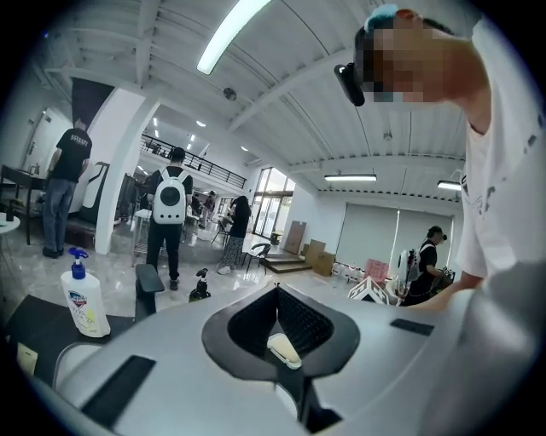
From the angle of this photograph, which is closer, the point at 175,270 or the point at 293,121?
the point at 175,270

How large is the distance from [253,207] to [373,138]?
580.2 cm

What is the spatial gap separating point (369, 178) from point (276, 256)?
3.25m

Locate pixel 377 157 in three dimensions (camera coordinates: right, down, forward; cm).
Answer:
(196.6, -119.7, 195.2)

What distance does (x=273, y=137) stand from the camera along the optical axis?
2446 mm

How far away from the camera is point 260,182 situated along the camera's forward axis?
6.38 metres

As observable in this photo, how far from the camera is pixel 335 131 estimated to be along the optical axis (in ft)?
5.94

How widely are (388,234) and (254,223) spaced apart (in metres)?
5.61

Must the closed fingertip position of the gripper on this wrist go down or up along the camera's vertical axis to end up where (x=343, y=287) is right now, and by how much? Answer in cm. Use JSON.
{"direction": "down", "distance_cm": 174.6}

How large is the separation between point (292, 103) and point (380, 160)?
189.1 centimetres

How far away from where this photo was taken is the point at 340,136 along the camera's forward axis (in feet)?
6.17

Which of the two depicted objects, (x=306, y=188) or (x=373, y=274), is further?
(x=306, y=188)

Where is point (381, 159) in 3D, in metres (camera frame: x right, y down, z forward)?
(2.018, -1.147, 1.897)

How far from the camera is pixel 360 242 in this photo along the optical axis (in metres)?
3.71

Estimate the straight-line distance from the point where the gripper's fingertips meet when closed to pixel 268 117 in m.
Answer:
2.56

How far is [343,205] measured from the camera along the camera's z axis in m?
4.17

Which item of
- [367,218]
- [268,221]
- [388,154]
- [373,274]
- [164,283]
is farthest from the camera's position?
[268,221]

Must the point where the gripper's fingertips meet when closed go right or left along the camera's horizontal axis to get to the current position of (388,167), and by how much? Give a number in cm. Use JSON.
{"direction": "right", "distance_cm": 214.7}

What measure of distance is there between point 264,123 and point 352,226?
3.97 m

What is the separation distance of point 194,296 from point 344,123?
8.184 feet

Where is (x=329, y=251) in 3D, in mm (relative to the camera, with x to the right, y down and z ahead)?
(1880, 1095, 4180)

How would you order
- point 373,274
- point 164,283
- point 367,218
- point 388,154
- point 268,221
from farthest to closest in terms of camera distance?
point 268,221
point 367,218
point 373,274
point 388,154
point 164,283

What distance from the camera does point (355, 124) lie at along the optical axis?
59.57 inches

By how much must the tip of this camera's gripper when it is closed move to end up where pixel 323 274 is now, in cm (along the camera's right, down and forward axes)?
(157.1, 173.0, 375.2)

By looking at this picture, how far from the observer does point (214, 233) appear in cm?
312.1

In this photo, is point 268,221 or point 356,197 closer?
point 356,197

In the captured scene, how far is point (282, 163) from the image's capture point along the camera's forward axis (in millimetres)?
3289
